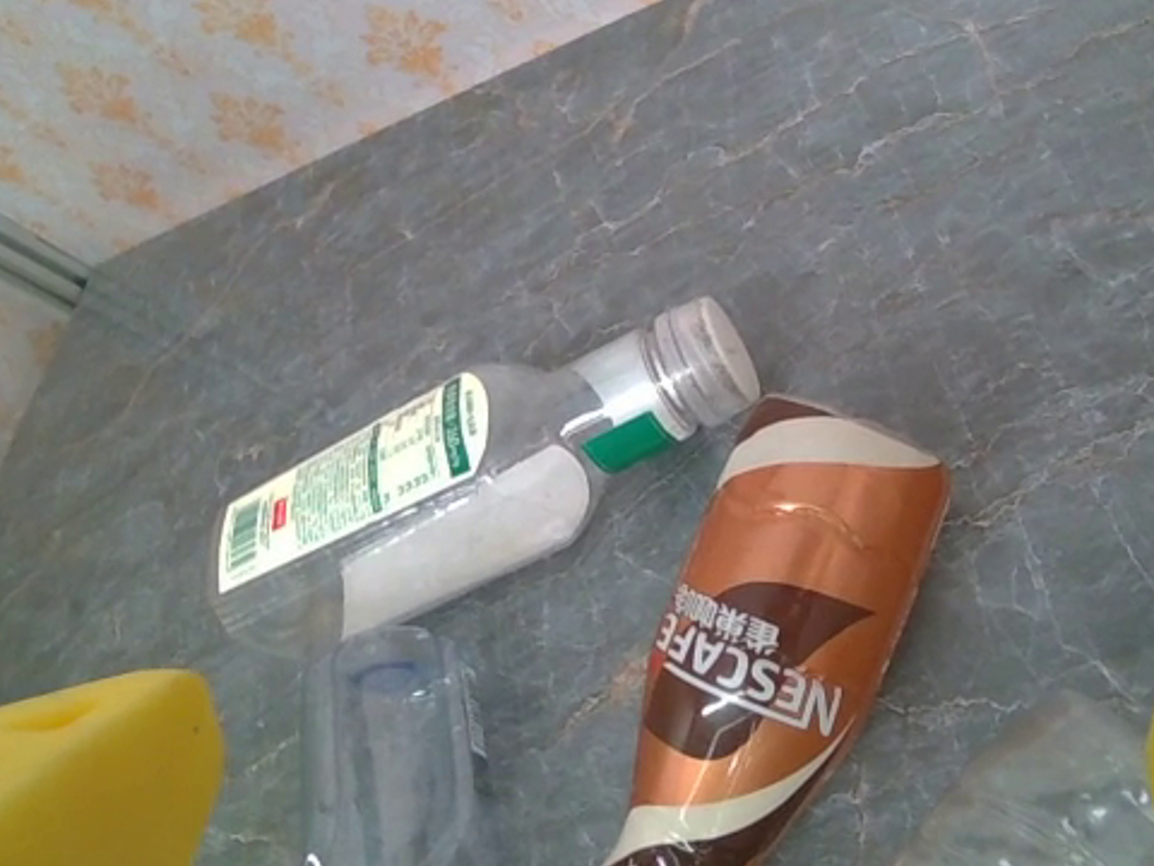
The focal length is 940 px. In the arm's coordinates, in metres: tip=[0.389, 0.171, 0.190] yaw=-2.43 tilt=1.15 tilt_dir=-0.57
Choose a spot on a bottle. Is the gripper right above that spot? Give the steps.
Bottle: at (792, 604)
Where the gripper would land: (1011, 852)
Gap right in the image ≈ -0.040 m
Gap up in the image ≈ 0.056 m
Image right, in the arm's axes = (cos(yaw), sin(yaw)) = (cos(-2.43), sin(-2.43)) = (-0.757, -0.653)
Image up, in the arm's axes = (-sin(yaw), cos(yaw)) = (0.653, -0.757)
Move = gap right × image right + gap up × image up = -0.040 × (-0.757, -0.653) + 0.056 × (0.653, -0.757) = (0.067, -0.016) m
Target = tip + move = (0.389, 0.171) + (0.067, -0.016) = (0.456, 0.155) m
Length of the move = √(0.067² + (-0.016)²) = 0.069 m
Lined up (within 0.02 m)? 0.069 ≥ 0.02, so no
